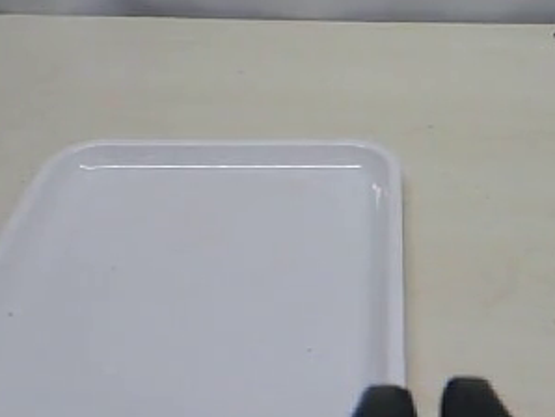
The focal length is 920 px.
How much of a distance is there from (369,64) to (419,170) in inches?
6.26

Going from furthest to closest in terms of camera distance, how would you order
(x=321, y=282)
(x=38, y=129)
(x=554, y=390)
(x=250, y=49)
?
1. (x=250, y=49)
2. (x=38, y=129)
3. (x=321, y=282)
4. (x=554, y=390)

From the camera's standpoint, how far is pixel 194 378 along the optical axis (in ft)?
1.326

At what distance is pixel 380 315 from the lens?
0.429 m

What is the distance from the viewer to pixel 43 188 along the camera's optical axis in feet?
1.711

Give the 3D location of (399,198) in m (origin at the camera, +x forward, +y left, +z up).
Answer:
(0.504, -0.067, 0.006)

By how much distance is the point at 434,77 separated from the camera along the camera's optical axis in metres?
0.658

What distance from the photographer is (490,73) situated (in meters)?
0.661

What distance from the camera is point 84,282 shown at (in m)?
0.466

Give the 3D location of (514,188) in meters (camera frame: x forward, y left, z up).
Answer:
(0.524, -0.138, 0.012)

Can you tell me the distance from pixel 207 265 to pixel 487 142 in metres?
0.207

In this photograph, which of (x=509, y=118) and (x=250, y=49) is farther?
(x=250, y=49)

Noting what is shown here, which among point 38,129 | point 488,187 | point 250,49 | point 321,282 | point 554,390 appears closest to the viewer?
point 554,390

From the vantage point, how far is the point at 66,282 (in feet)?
1.531

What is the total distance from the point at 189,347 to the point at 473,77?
1.102 feet

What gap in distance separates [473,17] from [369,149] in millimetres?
251

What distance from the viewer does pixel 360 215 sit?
502 mm

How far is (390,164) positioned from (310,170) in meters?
0.048

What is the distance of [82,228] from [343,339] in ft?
0.543

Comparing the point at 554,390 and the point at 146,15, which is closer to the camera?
the point at 554,390

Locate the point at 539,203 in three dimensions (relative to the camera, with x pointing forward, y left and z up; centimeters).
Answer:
(50.9, -14.8, 0.3)

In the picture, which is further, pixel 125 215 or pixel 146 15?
pixel 146 15

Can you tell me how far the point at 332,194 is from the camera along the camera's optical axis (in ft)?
1.704
